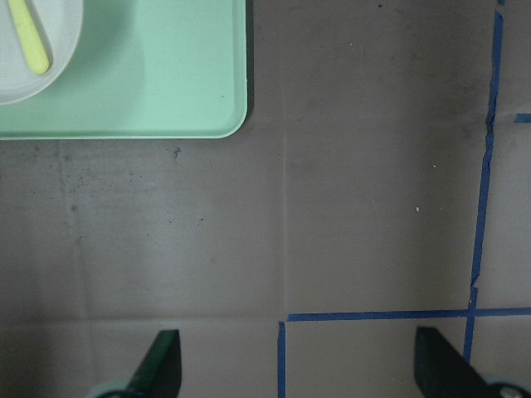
(1) how much do we shift the wrist sideways to center the fingers on the plate near column 58, row 18
a) 23.4 cm right
b) 23.4 cm left
Solution: b)
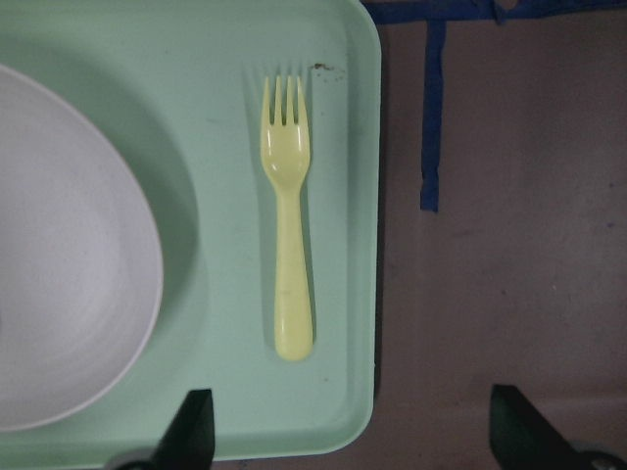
(2) how much do we shift the wrist sideways to center the fingers on the fork handle
a) 2.6 cm right
b) 2.6 cm left
Solution: b)
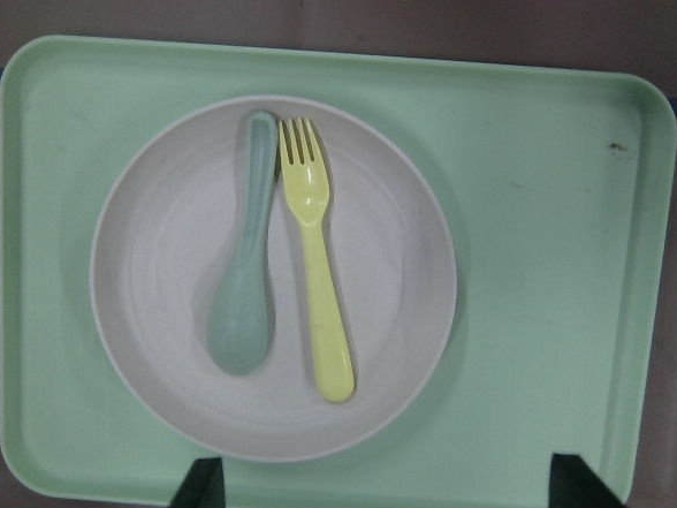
(3) how much do we shift the wrist sideways to center the fingers on the fork handle
a) 2.1 cm right
b) 2.1 cm left
Solution: b)
